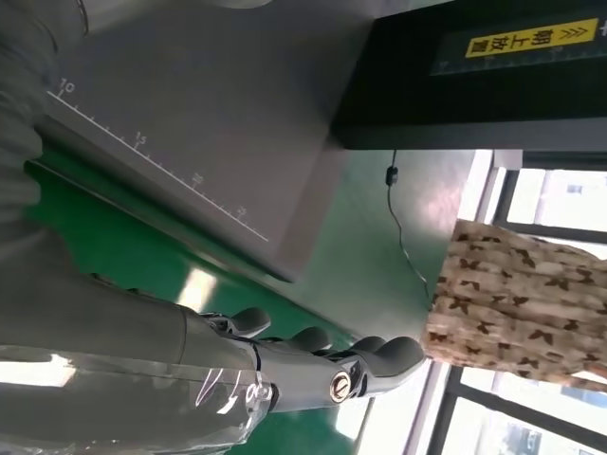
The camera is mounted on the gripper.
How far into the scene is the patterned dress near <568, 312>, counting from the camera? Say it as you would aloud.
twenty-eight inches

Point <283, 324> is how far from the camera? Say it as you would aloud.
fourteen inches

